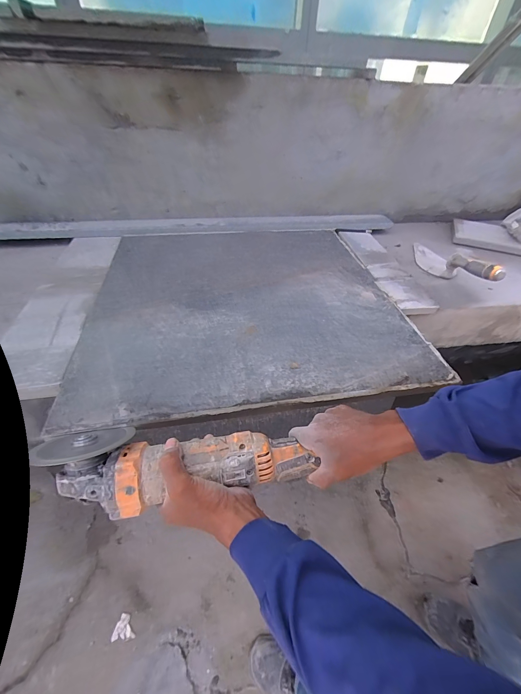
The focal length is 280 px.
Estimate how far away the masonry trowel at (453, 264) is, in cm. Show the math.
Edge pixels: (414, 257), (505, 277)
Physical span ≈ 23.7 cm
Apparent span = √((505 − 414)² + (277 − 257)²) = 93 px
Depth = focal length × physical span ÷ apparent span = 280 × 23.7 ÷ 93 = 71.4 cm
